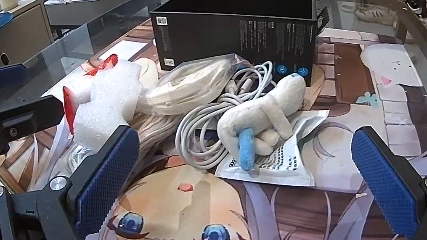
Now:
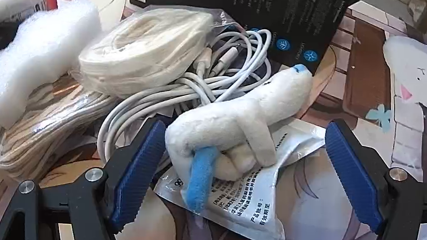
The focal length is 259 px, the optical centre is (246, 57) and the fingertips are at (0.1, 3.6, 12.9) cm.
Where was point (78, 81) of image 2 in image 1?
[148, 113]
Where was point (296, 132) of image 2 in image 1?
[305, 117]
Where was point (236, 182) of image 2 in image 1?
[271, 155]
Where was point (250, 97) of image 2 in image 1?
[266, 95]
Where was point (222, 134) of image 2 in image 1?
[254, 117]
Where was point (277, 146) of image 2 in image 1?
[293, 127]
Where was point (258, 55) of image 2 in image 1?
[266, 77]
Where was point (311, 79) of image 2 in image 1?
[304, 79]
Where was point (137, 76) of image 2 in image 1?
[192, 96]
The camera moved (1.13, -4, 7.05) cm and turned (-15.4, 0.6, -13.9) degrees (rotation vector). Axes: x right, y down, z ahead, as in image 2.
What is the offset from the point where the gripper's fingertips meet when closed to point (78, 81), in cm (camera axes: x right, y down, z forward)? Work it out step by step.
In image 1: (148, 113)
Lens distortion: too large to triangulate
Depth ~ 11.8 cm
Right of the camera ~ -9.1 cm
Down from the camera ~ 1.3 cm
From the fingertips = (right, down, depth) - fingertips = (-9.1, 1.3, 11.8) - (0.1, 3.6, 12.9) = (-9.2, -2.3, -1.1) cm
Is that point where the fingertips would close? no
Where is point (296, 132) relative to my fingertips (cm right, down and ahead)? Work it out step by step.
In image 1: (305, 117)
Lens distortion: small
Corrected for the turn = (305, 117) rotated by (15.4, -0.6, 13.9) degrees = (293, 59)
Parallax in y = 59 - 132 = -73 px
Pixels from centre = 59 - 57 = 2 px
Depth = (focal length * move down - pixels from centre * move ahead) / parallax = (259 * (-4) - 2 * 7.05) / (-73) = (-1036 - 14.1) / (-73) = -1050.1 / (-73) = 14.4 cm
Right of the camera ~ 2.9 cm
Down from the camera ~ 4.4 cm
From the fingertips = (right, down, depth) - fingertips = (2.9, 4.4, 14.4) - (0.1, 3.6, 12.9) = (2.8, 0.8, 1.5) cm
Is that point where the fingertips would close? maybe
